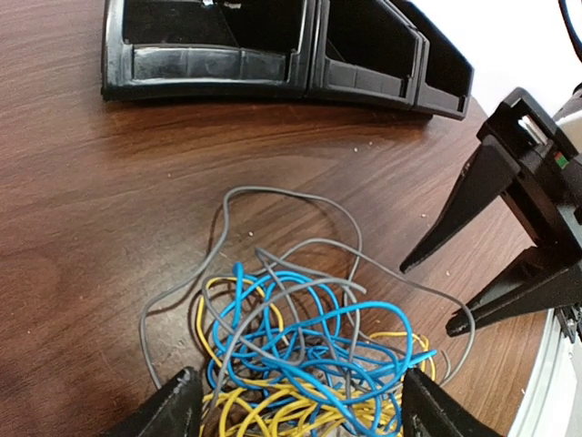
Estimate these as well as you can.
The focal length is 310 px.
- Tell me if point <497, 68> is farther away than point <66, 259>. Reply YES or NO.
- YES
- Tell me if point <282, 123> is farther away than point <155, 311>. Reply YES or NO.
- YES
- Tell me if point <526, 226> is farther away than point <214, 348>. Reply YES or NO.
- YES
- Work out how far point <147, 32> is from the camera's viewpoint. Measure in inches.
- 7.3 inches or so.
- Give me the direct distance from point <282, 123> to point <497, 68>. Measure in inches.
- It comes to 21.7 inches.
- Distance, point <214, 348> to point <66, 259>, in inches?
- It comes to 3.0 inches.
